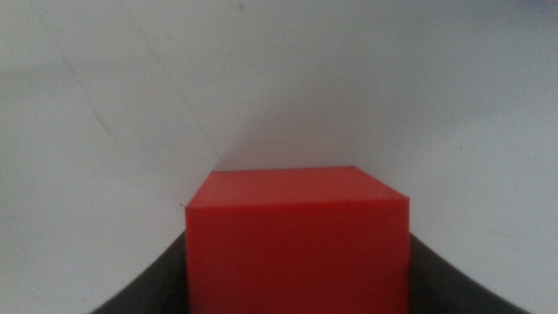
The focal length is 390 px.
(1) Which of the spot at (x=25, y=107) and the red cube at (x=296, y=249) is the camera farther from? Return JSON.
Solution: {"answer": "spot at (x=25, y=107)"}
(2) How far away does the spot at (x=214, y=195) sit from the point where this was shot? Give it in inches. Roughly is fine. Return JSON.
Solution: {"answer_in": 4}
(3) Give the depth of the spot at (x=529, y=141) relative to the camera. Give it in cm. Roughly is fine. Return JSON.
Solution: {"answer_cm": 15}
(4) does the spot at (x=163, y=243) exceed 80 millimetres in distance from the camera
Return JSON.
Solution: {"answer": true}
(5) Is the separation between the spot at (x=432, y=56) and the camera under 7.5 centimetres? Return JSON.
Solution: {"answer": false}
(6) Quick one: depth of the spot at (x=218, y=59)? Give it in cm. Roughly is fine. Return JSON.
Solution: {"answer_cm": 13}
